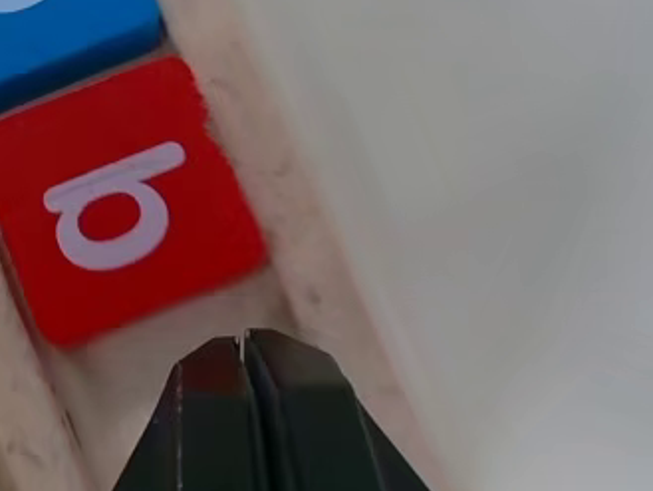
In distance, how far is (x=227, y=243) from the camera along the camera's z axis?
0.101m

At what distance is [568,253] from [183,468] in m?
0.089

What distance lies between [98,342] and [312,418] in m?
0.041

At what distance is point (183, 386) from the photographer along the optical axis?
7.7 centimetres

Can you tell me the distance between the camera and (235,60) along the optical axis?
108 millimetres

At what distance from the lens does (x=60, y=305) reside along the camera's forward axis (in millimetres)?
95

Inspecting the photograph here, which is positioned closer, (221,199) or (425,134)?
(221,199)

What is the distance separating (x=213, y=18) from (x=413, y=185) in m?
0.044

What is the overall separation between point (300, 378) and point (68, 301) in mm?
35

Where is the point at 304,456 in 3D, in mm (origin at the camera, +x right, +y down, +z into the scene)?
(-2, 18, 66)

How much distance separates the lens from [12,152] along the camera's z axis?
9.6 centimetres

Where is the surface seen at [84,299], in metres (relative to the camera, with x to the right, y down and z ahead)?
(-0.030, 0.007, 0.096)

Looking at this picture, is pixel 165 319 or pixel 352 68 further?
pixel 352 68

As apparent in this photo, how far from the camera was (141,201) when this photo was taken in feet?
0.327

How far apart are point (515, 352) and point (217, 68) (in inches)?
2.55

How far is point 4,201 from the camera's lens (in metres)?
0.095

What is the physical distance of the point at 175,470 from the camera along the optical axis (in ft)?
0.209

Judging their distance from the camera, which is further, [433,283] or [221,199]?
[433,283]

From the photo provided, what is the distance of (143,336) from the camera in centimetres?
10.0

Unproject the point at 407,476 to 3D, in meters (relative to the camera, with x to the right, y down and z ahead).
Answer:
(0.007, 0.020, 0.070)
